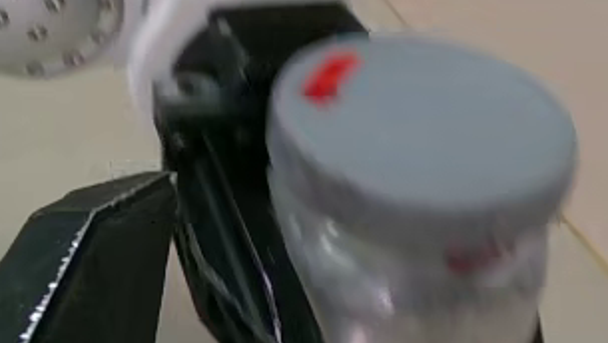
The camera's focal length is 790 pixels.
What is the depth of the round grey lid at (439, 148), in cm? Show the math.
Actual size ≈ 4.9 cm
Opposite edges: (271, 106), (571, 181)
Size in pixels = √((571 − 271)² + (181 − 106)²) = 309 px
Distance = focal length × actual size / size in pixels = 790 × 4.9 / 309 = 12.5 cm
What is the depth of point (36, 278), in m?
0.068
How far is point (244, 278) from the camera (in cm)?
13.3
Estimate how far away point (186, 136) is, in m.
0.164
